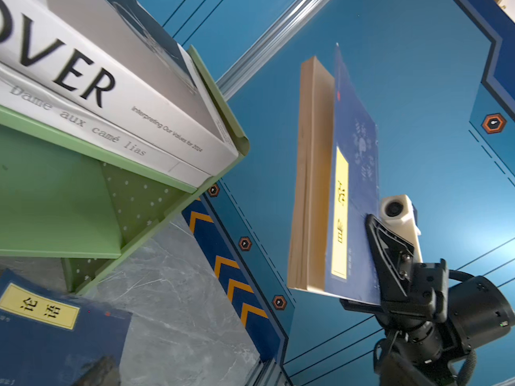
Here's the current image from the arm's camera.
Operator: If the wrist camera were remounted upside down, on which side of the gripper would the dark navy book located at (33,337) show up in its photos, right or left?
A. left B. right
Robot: B. right
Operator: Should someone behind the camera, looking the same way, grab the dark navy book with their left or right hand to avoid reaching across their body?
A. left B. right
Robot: A. left
